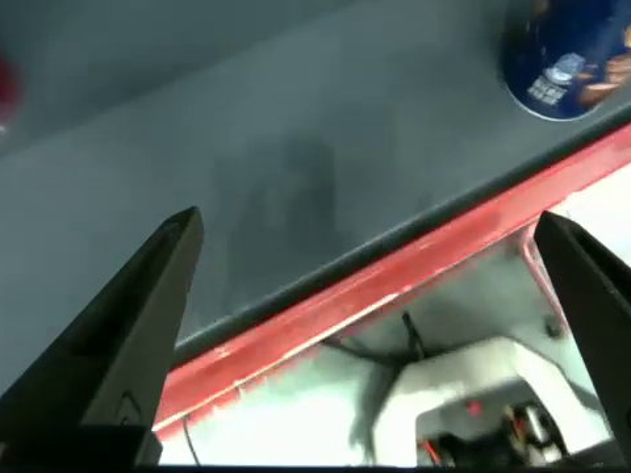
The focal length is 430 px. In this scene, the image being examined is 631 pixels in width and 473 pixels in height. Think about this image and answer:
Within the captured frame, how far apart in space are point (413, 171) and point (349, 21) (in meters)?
0.100

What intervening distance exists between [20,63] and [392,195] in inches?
8.76

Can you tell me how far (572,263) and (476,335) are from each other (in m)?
1.116

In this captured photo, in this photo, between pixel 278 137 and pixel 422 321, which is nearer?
pixel 278 137

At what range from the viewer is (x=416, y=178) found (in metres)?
0.233

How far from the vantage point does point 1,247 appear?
230mm

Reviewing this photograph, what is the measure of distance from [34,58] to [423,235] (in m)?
0.241

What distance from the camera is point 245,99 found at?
24.6 centimetres

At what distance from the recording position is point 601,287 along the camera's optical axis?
0.096m

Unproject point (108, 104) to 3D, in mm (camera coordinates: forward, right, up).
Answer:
(246, -115, 73)

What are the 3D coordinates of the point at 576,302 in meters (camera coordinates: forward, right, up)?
(0.105, 0.066, -0.017)

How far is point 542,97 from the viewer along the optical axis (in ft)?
0.759

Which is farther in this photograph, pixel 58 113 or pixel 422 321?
pixel 422 321

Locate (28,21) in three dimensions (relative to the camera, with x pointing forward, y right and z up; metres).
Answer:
(0.258, -0.165, 0.124)

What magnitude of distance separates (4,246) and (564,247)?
0.257m

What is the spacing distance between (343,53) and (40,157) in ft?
0.582

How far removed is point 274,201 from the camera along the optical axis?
232 millimetres

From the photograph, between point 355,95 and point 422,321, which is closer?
point 355,95

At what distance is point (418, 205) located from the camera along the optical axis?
0.228m

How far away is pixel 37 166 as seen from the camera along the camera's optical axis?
0.786ft

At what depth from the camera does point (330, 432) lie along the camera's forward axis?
1088 mm
